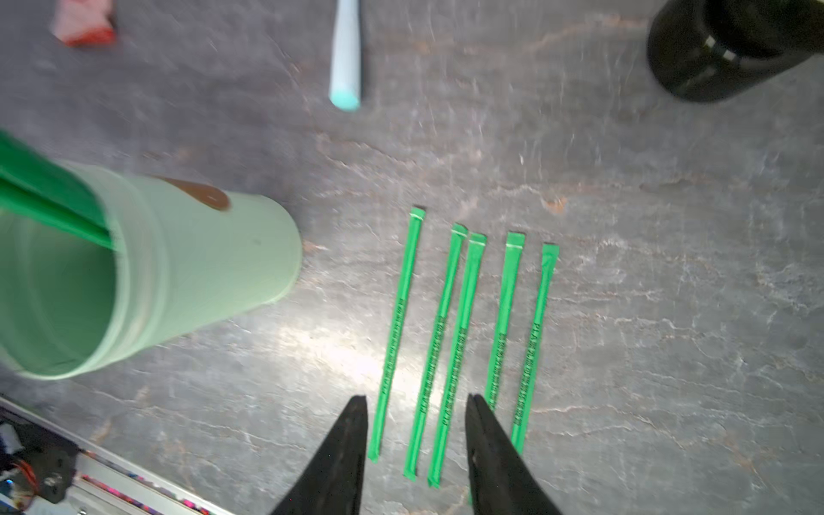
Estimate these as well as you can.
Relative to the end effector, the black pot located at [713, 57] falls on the right.
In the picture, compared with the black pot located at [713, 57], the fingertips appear lower.
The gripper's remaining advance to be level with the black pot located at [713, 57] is 17 centimetres.
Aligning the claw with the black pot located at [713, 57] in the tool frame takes 20 centimetres right and 11 centimetres up.
